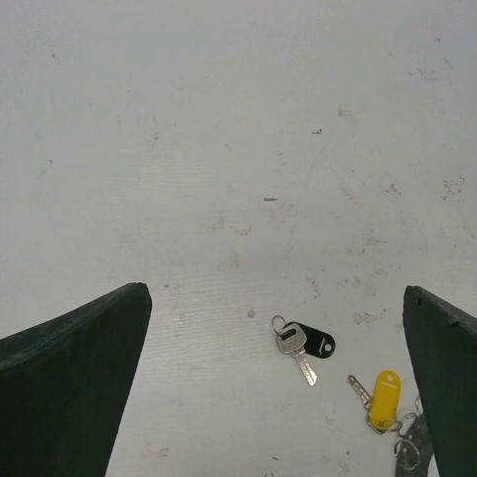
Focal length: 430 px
Q: In the camera view, is neither 'the gripper is right of the yellow-tagged key near (387, 388)' nor 'the yellow-tagged key near (387, 388) is left of the gripper' false?
A: yes
B: no
A: B: no
Q: Poking the black-tagged key near (319, 347) so it moves toward the image's vertical centre line: right or left side?
A: left
B: right
A: B: right
